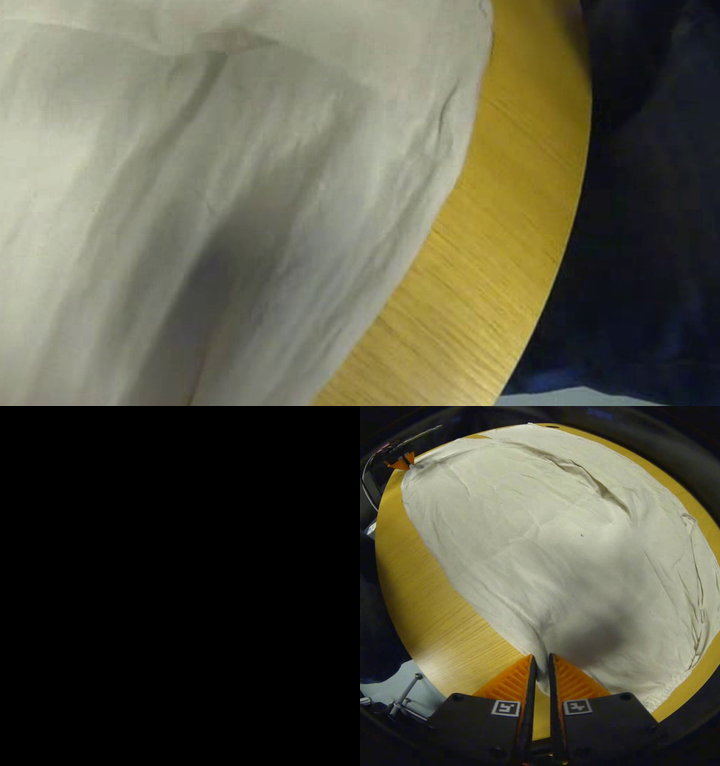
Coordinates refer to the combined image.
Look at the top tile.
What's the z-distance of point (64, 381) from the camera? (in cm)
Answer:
The depth is 9.6 cm.
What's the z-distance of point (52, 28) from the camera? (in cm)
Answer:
The depth is 12.2 cm.
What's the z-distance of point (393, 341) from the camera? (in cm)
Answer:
The depth is 14.0 cm.
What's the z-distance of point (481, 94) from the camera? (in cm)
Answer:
The depth is 18.2 cm.
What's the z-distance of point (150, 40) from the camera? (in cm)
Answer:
The depth is 13.4 cm.
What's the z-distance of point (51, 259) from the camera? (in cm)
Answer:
The depth is 10.3 cm.
